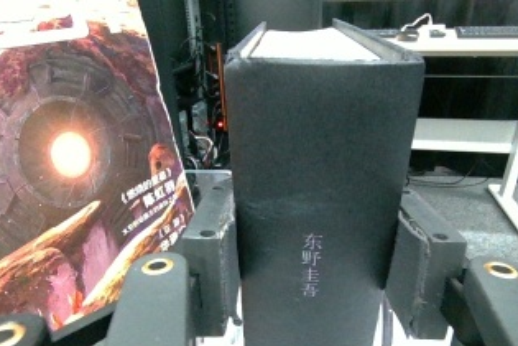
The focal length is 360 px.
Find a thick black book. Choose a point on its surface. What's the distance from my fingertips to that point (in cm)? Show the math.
Where the fingertips would meet: at (307, 218), depth ≈ 11.2 cm
Thick black book: at (324, 86), depth ≈ 7.1 cm
Forward = object depth - fingertip depth = 7.1 - 11.2 = -4.1 cm
Right of the fingertips ≈ 0.0 cm
Down from the fingertips ≈ -2.9 cm
Straight-line distance = √(forward² + right² + down²) = √((-4.1)² + 0.0² + (-2.9)²) = 5.0 cm
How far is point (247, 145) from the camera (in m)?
0.08
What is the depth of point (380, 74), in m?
0.07
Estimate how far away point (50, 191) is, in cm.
15.9
